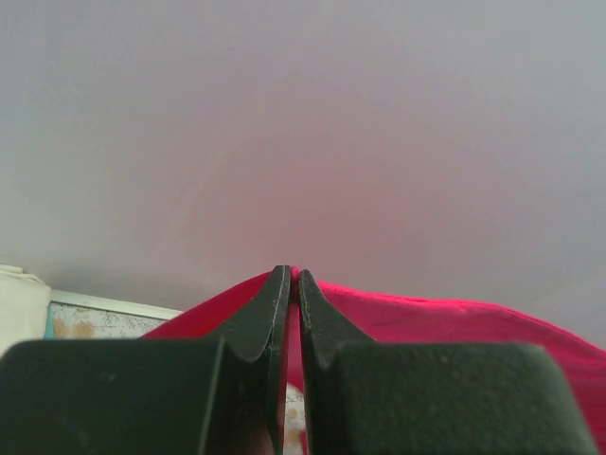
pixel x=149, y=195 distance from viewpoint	46 centimetres
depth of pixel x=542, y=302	85 centimetres
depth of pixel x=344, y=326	9 centimetres
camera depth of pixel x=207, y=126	39 centimetres
